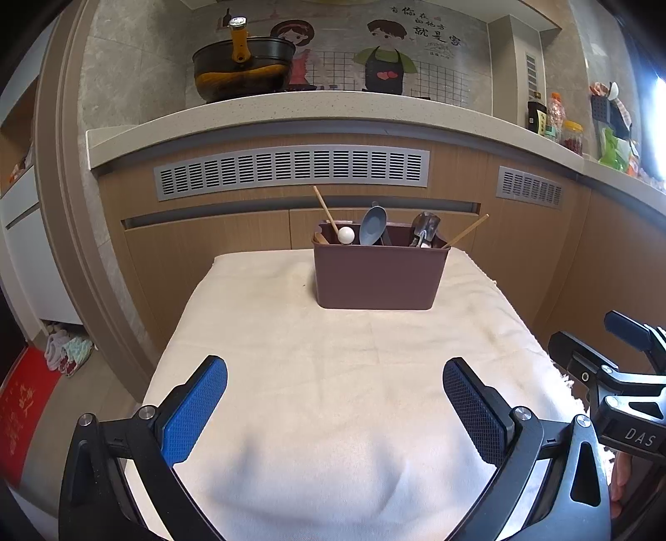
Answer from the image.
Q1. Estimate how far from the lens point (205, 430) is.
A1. 20.2 cm

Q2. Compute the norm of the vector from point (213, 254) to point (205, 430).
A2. 42.5 cm

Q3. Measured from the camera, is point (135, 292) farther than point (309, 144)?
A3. yes

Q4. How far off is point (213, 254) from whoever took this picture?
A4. 54.0 cm

